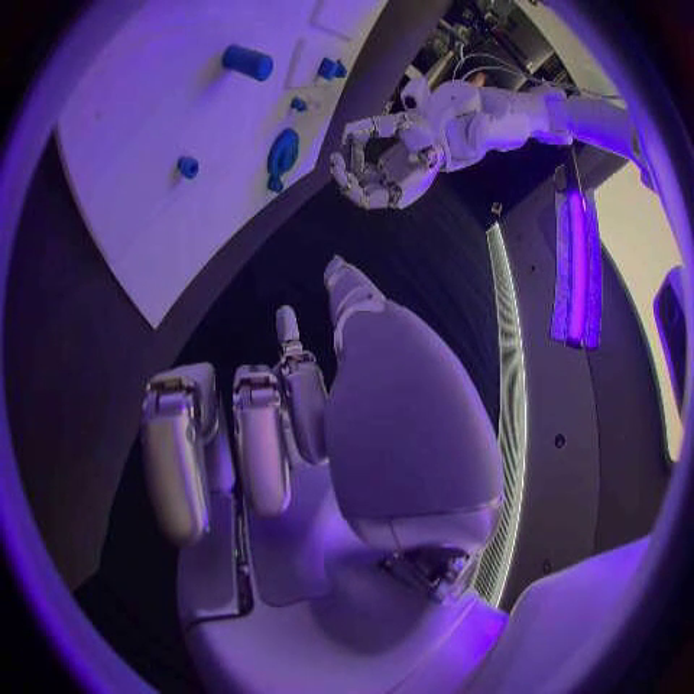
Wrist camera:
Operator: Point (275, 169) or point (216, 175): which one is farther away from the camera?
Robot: point (275, 169)
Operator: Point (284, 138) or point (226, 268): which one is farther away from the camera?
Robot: point (226, 268)
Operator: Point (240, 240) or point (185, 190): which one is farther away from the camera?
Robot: point (240, 240)
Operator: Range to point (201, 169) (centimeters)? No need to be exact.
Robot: 13
